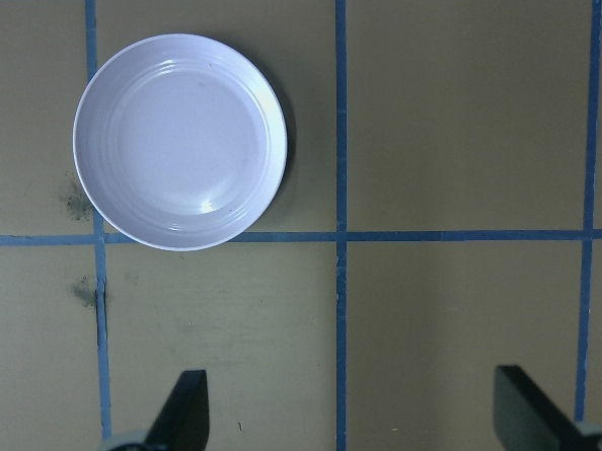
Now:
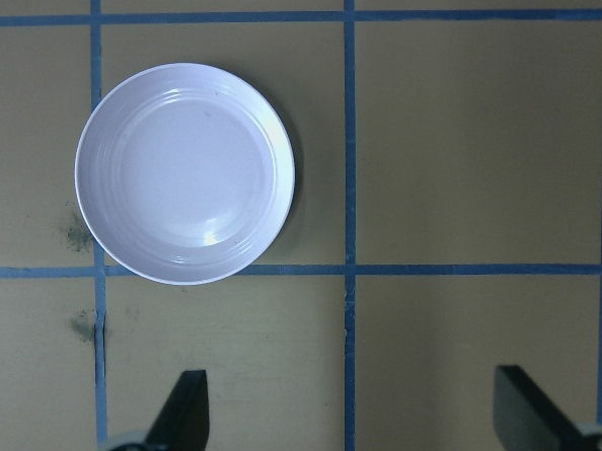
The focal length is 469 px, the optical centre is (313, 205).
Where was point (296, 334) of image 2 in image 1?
[289, 298]
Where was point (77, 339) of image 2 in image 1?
[79, 304]
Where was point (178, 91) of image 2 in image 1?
[172, 62]
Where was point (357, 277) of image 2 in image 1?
[348, 243]
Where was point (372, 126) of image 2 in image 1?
[363, 96]
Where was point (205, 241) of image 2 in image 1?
[201, 209]
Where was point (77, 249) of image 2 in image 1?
[77, 218]
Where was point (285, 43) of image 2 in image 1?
[277, 13]
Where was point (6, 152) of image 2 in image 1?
[5, 123]
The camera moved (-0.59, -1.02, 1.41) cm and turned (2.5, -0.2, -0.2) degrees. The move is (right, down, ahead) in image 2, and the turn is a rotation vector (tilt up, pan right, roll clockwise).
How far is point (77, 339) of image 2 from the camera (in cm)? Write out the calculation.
Match in image 1: (79, 304)
Lens distortion: small
Corrected for the turn = (79, 304) rotated by (-2.5, 0.2, 0.2) degrees = (78, 325)
Shift in y = 325 - 339 = -14 px
Pixels from centre = 325 - 205 = 120 px
Depth = (focal length × move down - pixels from centre × move ahead) / shift = (469 × (-1.02) - 120 × 1.41) / (-14) = (-478.38 - 169.2) / (-14) = -647.58 / (-14) = 46.3 cm
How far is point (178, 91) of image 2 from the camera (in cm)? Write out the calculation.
Match in image 1: (172, 62)
Lens distortion: small
Corrected for the turn = (172, 62) rotated by (-2.5, 0.2, 0.2) degrees = (176, 84)
Shift in y = 84 - 91 = -7 px, too small to triangulate
Depth by eye ≈ 43.5 cm
